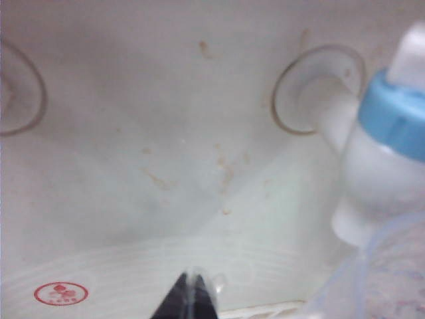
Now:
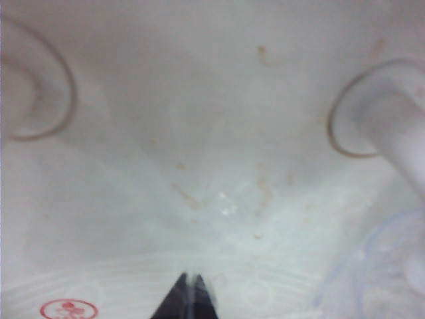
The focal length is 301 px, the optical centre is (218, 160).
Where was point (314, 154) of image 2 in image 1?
[264, 134]
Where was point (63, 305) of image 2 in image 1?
[55, 288]
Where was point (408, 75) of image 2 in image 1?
[334, 59]
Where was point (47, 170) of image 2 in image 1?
[27, 162]
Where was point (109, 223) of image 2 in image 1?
[88, 208]
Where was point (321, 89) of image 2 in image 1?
[261, 76]
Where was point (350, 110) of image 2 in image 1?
[289, 93]
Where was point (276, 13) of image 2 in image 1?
[211, 13]
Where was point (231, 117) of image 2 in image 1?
[185, 105]
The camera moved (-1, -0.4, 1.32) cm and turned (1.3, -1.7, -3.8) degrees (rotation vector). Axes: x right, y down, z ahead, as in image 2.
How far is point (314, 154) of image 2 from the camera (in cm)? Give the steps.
Match in image 1: (264, 134)
Lens distortion: small
With the camera's turn undone = (264, 134) rotated by (-1.3, 1.7, 3.8) degrees = (275, 144)
Shift in x = 275 - 314 = -39 px
Pixels from centre = 275 - 218 = 57 px
Depth = (focal length · move right - pixels from centre · move ahead) / shift = (301 · (-1) - 57 · 1.32) / (-39) = (-301 - 75.24) / (-39) = -376.24 / (-39) = 9.6 cm
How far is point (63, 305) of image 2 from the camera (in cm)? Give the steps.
Match in image 1: (55, 288)
Lens distortion: small
With the camera's turn undone = (55, 288) rotated by (-1.3, 1.7, 3.8) degrees = (57, 283)
Shift in y = 283 - 305 = -22 px
Pixels from centre = 283 - 160 = 123 px
Depth = (focal length · move down - pixels from centre · move ahead) / shift = (301 · (-0.4) - 123 · 1.32) / (-22) = (-120.4 - 162.36) / (-22) = -282.76 / (-22) = 12.9 cm
